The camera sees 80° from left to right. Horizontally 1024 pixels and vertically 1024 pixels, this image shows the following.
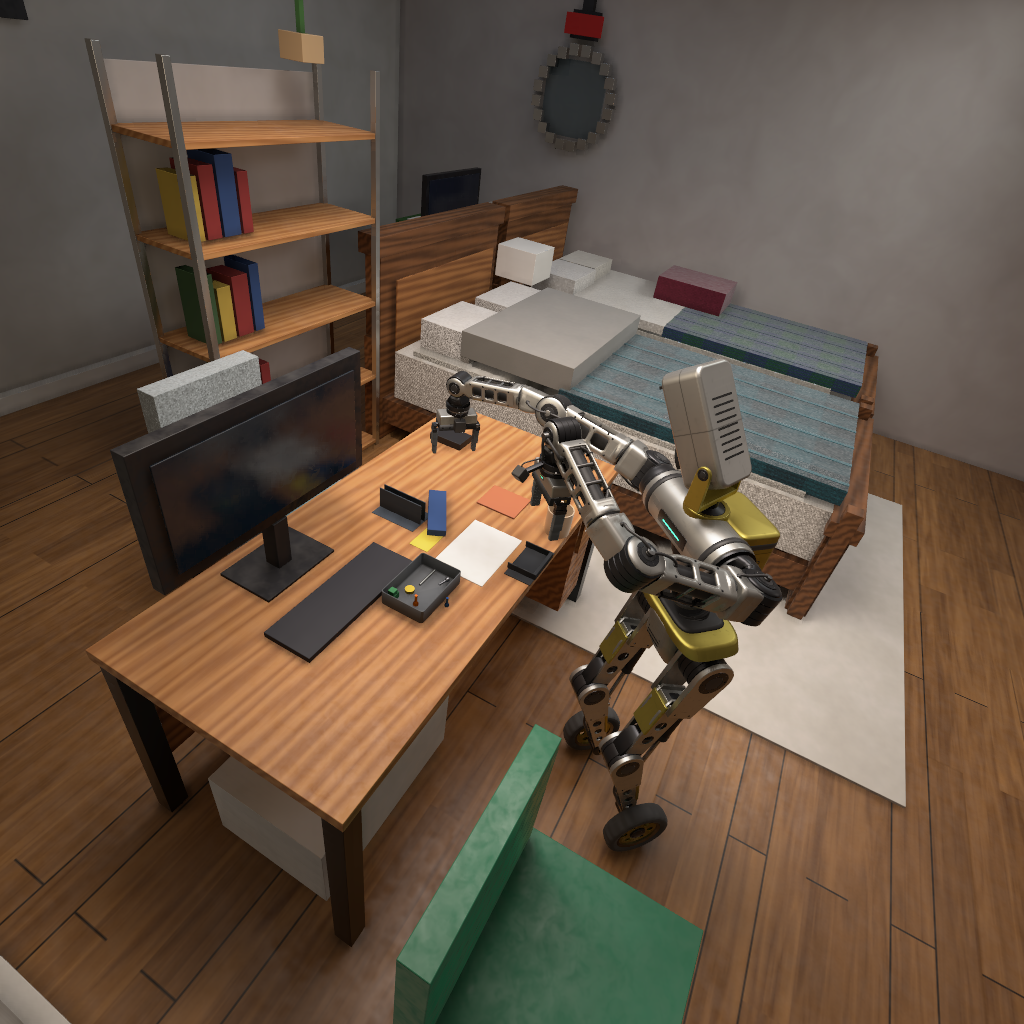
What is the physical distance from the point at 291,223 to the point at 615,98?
9.920 ft

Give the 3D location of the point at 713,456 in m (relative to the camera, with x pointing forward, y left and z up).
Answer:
(1.231, -0.407, 0.112)

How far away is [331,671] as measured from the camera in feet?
4.92

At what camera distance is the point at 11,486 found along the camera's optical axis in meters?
2.96

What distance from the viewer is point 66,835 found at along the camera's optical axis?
1.80 metres

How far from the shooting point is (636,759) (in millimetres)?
1671

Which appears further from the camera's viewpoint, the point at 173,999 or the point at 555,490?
the point at 173,999

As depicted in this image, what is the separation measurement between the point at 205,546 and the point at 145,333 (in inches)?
131.68

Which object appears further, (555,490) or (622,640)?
(622,640)

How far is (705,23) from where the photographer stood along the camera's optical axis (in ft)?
13.19

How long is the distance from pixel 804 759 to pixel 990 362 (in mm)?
3477

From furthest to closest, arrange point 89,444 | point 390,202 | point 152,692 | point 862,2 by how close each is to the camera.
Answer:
point 390,202
point 862,2
point 89,444
point 152,692

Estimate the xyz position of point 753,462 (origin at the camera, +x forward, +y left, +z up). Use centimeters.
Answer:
(277.8, -110.2, 22.6)

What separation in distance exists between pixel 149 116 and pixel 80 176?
164.6 centimetres

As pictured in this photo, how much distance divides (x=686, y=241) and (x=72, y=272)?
412.9 cm

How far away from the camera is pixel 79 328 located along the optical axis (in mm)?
3647

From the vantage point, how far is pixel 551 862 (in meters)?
1.41

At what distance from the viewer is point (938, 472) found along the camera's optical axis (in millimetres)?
4382

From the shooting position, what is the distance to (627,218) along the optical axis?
15.874 feet

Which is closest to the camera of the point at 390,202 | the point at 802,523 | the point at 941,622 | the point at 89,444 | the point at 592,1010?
the point at 592,1010

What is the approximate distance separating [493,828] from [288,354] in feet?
9.27

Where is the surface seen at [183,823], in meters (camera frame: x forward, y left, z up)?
(1.867, 1.008, -0.956)

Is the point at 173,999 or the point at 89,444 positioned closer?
the point at 173,999
